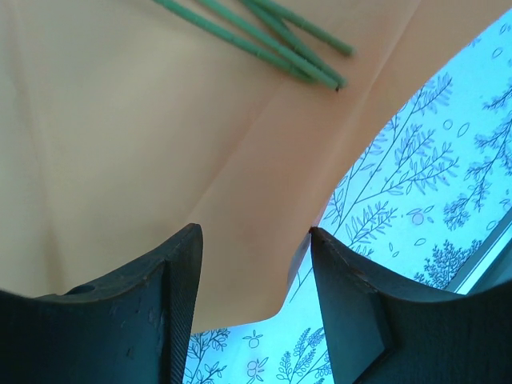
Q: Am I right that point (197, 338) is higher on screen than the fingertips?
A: No.
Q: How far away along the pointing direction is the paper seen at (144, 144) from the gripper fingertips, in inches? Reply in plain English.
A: Depth-wise, along the approach, the paper seen at (144, 144) lies in front of the fingers by 1.8in.
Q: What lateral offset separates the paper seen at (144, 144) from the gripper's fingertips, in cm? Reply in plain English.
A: The horizontal offset in the image from the tool tip to the paper seen at (144, 144) is 6.1cm left.
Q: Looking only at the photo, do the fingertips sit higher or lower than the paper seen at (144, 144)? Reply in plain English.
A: In the photo, the fingertips appear lower than the paper seen at (144, 144).
